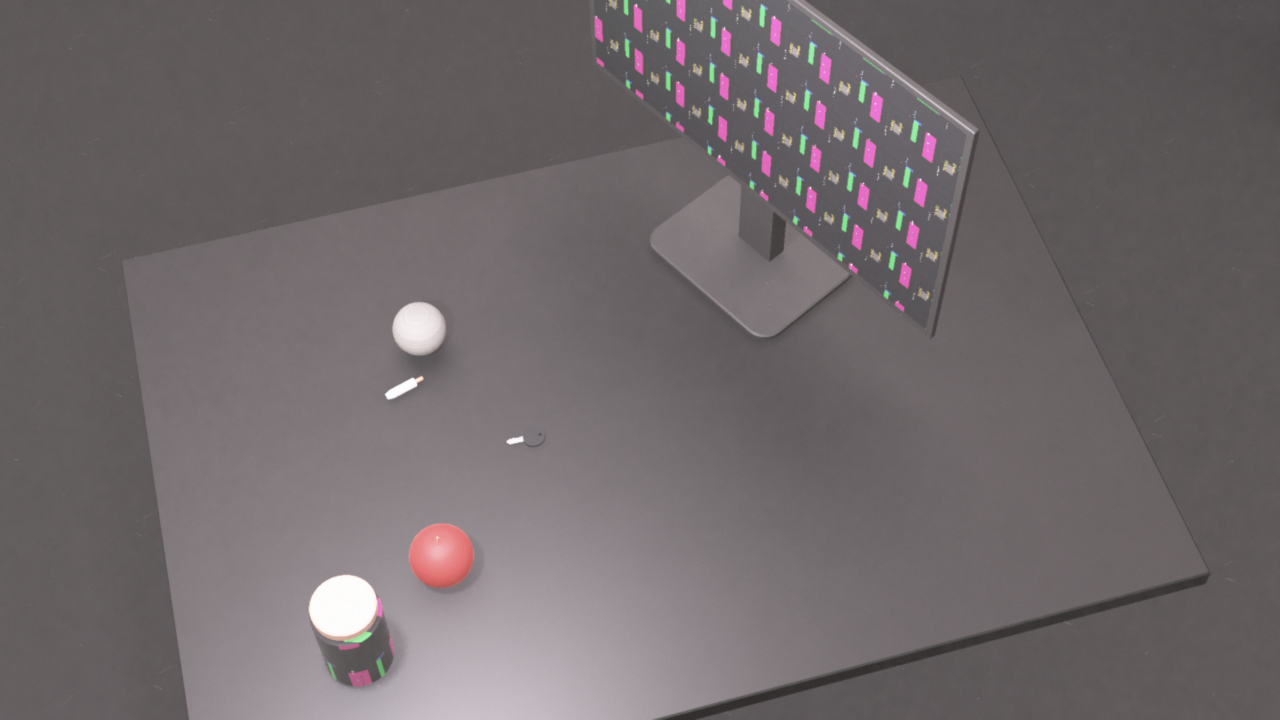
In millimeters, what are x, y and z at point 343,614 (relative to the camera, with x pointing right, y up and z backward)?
(-305, -262, -1862)

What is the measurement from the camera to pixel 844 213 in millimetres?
2021

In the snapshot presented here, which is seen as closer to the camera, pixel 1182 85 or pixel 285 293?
pixel 285 293

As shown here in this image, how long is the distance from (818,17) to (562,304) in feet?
1.834

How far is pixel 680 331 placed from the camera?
220.7 centimetres

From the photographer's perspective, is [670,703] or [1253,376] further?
[1253,376]

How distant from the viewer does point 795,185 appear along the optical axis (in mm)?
2068

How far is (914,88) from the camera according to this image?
1.779m

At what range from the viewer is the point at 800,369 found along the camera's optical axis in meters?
2.175

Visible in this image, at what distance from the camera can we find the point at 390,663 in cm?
196.0

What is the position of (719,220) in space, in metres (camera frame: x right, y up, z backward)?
(0.101, 0.176, -2.288)

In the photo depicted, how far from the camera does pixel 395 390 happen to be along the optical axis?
215.3 cm

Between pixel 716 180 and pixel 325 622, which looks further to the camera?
pixel 716 180

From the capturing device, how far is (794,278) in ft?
7.338

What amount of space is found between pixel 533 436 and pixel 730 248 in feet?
1.178

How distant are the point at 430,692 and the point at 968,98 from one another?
3.515ft

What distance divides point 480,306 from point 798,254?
1.315ft

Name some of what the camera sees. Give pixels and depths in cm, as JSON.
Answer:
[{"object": "monitor", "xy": [793, 157], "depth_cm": 203.4}, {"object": "jar", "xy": [351, 630], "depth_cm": 185.2}]
